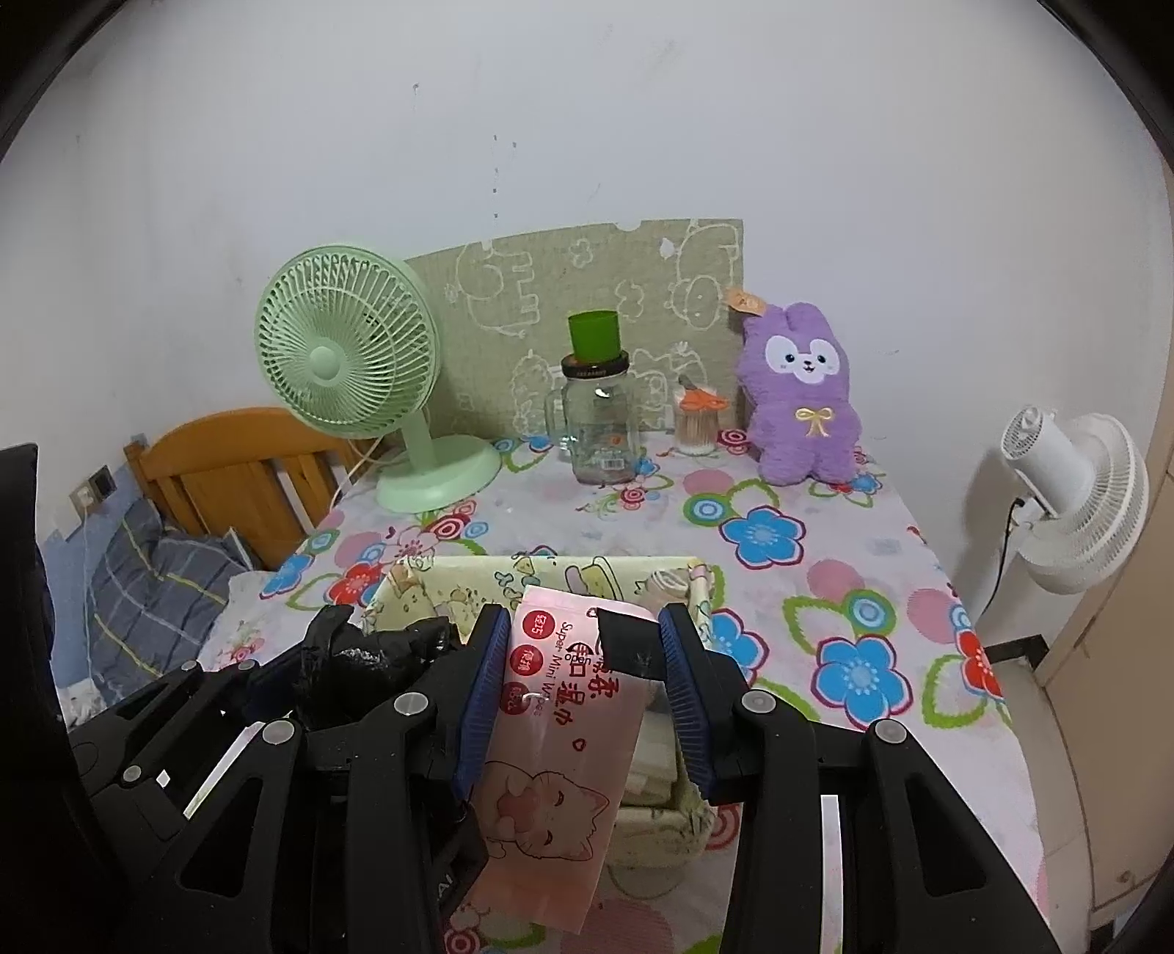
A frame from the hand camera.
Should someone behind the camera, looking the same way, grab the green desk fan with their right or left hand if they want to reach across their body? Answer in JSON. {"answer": "right"}
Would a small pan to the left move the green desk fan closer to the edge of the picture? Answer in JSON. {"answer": "no"}
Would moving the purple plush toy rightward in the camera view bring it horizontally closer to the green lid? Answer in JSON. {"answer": "no"}
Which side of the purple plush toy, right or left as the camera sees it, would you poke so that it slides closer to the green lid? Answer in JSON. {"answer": "right"}
